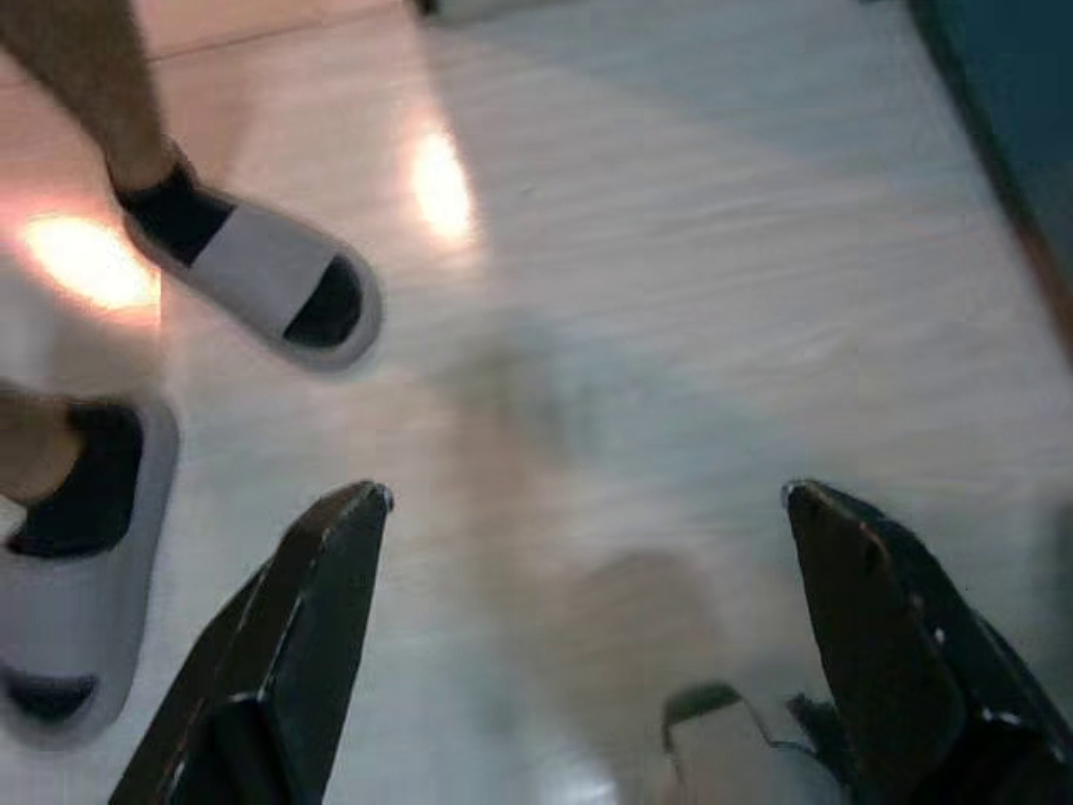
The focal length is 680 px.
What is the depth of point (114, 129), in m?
0.504
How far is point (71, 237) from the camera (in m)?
0.640
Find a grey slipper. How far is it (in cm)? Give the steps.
Position in the image: (262, 267)
Opposite edges: (227, 310), (292, 220)
Apparent size = √((292 - 227)² + (310 - 220)²) = 111 px
Actual size ≈ 9.6 cm
Depth = focal length × actual size / apparent size = 680 × 9.6 / 111 = 58.8 cm
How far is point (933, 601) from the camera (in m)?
0.075
